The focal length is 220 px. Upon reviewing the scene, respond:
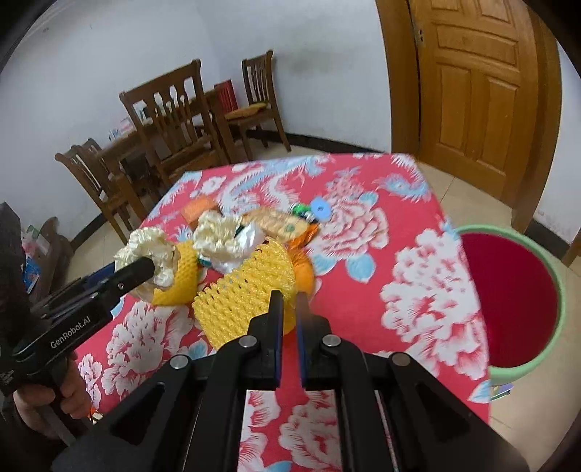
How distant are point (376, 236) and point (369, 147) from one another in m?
1.342

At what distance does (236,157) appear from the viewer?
4.661 feet

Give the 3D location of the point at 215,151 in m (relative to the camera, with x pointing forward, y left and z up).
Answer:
(1.122, 0.405, 0.493)

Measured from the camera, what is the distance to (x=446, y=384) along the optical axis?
0.125 m

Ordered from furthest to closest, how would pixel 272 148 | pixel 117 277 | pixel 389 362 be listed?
pixel 272 148, pixel 117 277, pixel 389 362

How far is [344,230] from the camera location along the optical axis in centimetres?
27.8

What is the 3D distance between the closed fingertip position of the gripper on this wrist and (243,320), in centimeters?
3.3

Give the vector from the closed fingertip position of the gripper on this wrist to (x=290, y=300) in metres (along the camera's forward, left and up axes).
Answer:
(0.007, 0.000, 0.000)

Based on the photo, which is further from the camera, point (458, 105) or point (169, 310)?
point (458, 105)

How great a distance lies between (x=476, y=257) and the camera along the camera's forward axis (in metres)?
0.284

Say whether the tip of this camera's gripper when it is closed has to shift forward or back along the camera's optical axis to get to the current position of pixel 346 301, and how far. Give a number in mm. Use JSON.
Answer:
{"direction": "forward", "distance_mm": 81}

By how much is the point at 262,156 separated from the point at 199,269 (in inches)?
71.14

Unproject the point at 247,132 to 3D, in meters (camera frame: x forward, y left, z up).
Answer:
(2.242, 0.456, 1.196)

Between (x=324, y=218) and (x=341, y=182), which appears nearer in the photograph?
(x=324, y=218)

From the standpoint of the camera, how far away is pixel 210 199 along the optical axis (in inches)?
11.06

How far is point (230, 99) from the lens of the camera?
1926mm

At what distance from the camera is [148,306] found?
25.4 cm

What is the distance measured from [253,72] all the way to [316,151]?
915 mm

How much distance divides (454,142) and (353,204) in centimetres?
132.5

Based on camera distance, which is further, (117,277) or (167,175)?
(167,175)

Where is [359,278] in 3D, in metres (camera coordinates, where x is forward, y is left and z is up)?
(0.226, -0.075, -0.040)

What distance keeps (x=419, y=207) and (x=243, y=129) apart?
59.27 inches

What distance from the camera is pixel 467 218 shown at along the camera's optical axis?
0.909 m

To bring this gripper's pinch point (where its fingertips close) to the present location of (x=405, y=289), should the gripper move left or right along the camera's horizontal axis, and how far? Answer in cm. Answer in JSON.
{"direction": "right", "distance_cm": 11.8}

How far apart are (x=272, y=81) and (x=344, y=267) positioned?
6.286ft

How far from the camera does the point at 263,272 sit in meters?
0.148

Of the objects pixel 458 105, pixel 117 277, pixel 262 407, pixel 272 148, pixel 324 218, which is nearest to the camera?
pixel 117 277
